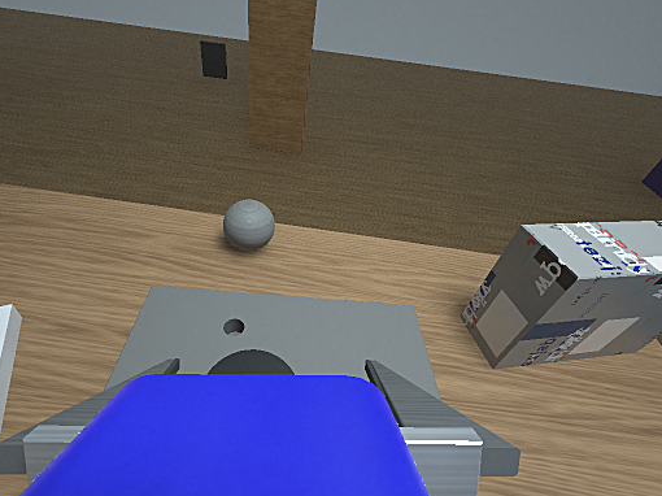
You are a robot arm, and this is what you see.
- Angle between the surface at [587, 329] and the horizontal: 90 deg
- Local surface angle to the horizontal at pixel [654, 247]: 0 deg
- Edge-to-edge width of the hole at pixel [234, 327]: 12 mm
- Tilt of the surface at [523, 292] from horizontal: 90 deg
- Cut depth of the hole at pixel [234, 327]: 13 mm
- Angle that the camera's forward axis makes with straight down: 50 deg
